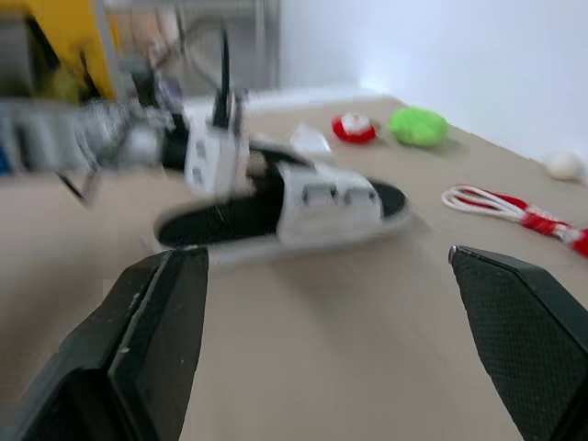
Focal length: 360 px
- What distance is the spot at pixel <569, 160> from the camera at?
A: 97.1 cm
B: 51.1 cm
- B
- the spot at pixel <552, 379> vs the spot at pixel <209, 132>, which is further away
A: the spot at pixel <209, 132>
B: the spot at pixel <552, 379>
- A
- Under 20 cm from the camera, the spot at pixel <197, 299>?
A: No
B: Yes
- B
- What's the z-distance of the spot at pixel <101, 323> from the camera?
A: 3.0 cm
B: 12.4 cm
C: 6.1 cm
D: 25.2 cm
- C
- Work out how far the spot at pixel <497, 225> is from the camera's viewpoint.
A: 40.6 cm
B: 19.9 cm
- A
- Tell me the distance from the viewpoint to the spot at pixel <540, 422>.
A: 6.5 cm
B: 3.2 cm
- A
